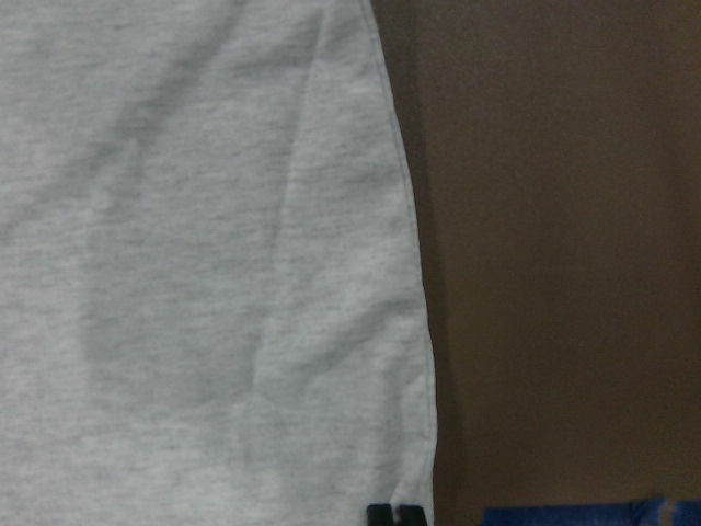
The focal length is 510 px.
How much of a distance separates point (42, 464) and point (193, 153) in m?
0.108

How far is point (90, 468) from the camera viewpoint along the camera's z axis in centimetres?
15.7

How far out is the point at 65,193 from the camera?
0.514 feet

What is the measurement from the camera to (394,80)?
157mm

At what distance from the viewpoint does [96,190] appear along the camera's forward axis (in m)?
0.157

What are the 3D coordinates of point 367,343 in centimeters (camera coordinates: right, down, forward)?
(0.5, 2.5, 15.6)

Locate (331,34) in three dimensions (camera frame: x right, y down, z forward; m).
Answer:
(-0.006, -0.070, 0.155)

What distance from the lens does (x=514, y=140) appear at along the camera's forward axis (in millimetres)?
157

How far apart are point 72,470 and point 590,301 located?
17.0cm

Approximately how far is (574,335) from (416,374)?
0.166 ft

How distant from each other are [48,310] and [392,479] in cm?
11.9

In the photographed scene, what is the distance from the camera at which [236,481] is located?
157mm

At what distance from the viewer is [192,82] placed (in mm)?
156

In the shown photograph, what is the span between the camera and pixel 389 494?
0.509ft

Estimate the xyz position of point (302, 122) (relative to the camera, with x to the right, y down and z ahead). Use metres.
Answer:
(-0.015, -0.043, 0.156)

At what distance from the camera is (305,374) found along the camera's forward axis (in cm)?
15.6

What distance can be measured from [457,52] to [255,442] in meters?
0.136

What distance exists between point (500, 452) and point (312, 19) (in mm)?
146
